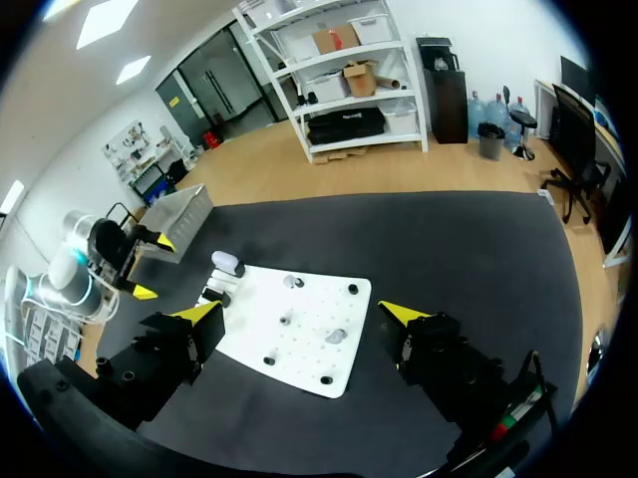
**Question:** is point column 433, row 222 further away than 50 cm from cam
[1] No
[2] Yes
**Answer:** [1]

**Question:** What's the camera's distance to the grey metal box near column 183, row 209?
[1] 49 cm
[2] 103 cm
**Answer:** [1]

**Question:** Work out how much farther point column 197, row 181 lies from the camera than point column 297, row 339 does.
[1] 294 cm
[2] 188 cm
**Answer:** [1]

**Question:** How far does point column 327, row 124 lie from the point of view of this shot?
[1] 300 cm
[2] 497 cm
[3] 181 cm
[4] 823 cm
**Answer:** [3]

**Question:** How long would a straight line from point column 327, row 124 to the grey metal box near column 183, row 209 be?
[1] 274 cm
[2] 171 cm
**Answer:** [2]

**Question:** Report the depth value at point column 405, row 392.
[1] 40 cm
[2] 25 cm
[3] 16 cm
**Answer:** [3]

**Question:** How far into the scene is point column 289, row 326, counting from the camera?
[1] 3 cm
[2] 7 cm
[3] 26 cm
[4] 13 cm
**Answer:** [3]

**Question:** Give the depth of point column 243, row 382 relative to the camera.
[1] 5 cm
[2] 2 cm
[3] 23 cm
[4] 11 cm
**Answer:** [3]

